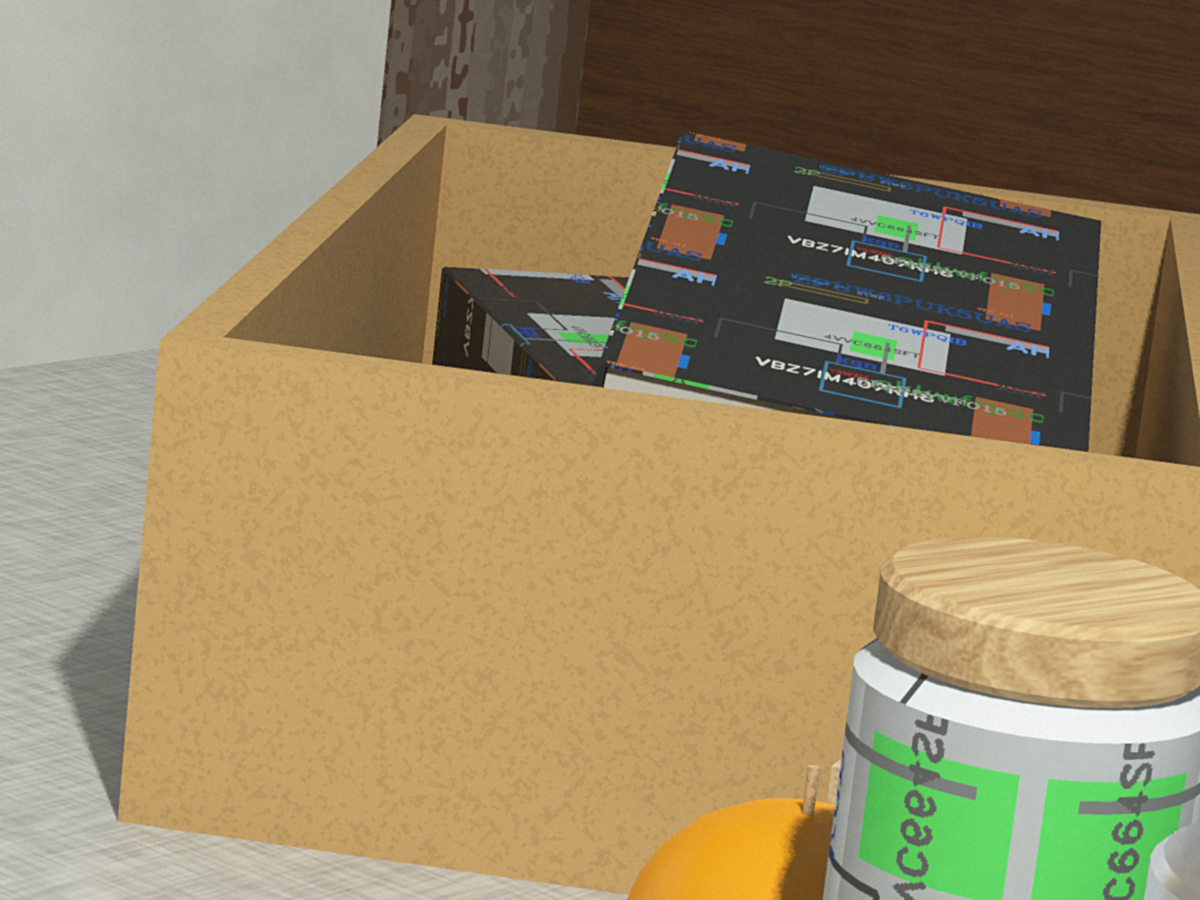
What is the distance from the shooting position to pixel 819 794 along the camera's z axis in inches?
37.48

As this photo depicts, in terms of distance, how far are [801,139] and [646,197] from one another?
336.3 cm

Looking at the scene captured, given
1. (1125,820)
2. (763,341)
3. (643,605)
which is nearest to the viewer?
(1125,820)

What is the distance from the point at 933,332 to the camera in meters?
1.085

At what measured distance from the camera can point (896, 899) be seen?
0.726 meters

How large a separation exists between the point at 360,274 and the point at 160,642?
22.3 centimetres

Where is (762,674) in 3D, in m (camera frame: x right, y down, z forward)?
(0.038, 0.053, 0.947)

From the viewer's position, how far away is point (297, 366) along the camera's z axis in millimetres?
943

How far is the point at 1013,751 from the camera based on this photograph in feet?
2.331

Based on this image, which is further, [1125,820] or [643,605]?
[643,605]

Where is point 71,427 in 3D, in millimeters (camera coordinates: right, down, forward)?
(-178, -8, 1349)

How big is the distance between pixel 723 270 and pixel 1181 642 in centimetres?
39.7

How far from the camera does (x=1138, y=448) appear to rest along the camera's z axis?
128.6cm

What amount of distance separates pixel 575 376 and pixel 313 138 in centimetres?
44.5

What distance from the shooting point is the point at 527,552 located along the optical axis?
37.28 inches

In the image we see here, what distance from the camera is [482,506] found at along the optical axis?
946mm

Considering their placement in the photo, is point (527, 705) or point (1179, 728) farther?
point (527, 705)

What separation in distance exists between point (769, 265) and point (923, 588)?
39.4cm

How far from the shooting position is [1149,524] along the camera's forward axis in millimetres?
928

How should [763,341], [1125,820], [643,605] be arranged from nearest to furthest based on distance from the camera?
1. [1125,820]
2. [643,605]
3. [763,341]

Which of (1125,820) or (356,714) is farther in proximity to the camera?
(356,714)

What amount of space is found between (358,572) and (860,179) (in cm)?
28.9

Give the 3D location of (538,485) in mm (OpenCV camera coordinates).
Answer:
(-14, 8, 943)
